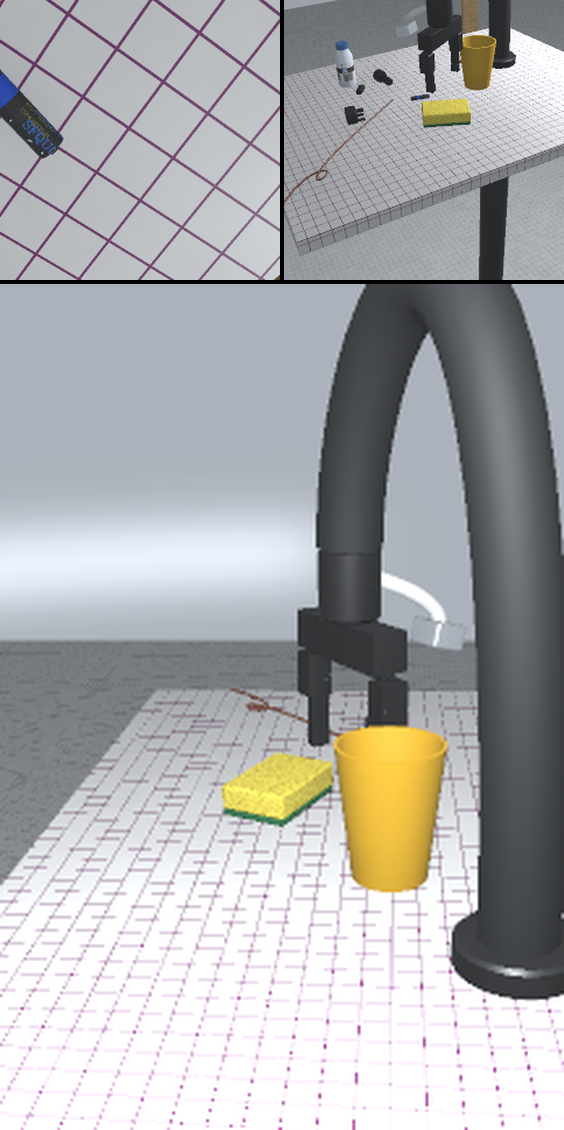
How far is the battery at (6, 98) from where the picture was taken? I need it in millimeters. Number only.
134

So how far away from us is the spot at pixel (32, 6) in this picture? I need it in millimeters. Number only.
138

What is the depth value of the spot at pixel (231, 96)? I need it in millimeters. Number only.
159

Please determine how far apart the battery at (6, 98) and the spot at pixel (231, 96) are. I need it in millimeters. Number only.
77

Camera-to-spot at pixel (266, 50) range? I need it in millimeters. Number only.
157

